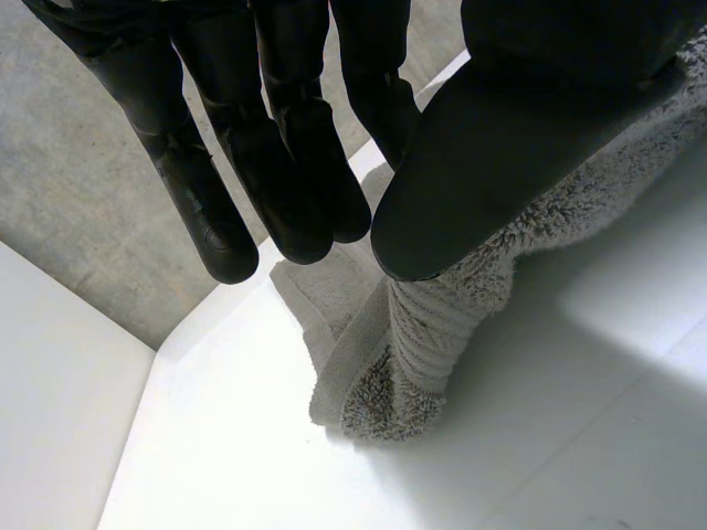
**Find the distance between point (145, 282) and the table @ (255, 443). (Unit: inches) Just the number.**
17.2

**Out of the table @ (255, 443) and point (545, 367), which is closer in?**
point (545, 367)

**distance camera point (175, 371)
(Unit: inches) Just the number.**
19.5

**How far away from the viewer does point (526, 505) sit, in inches? Just the number.**
5.0

**camera distance: point (80, 460) less than point (107, 202)? True or false?**
True

**Let me know the depth of point (145, 282). (Unit: inches) Just the number.**
24.4

**I need the actual distance from point (526, 505) to point (107, 202), not the on-screen one. (Unit: inches) Just the number.**
24.0

**Could you estimate how far point (683, 209) is from the camera, in inches? Just the number.**
6.2

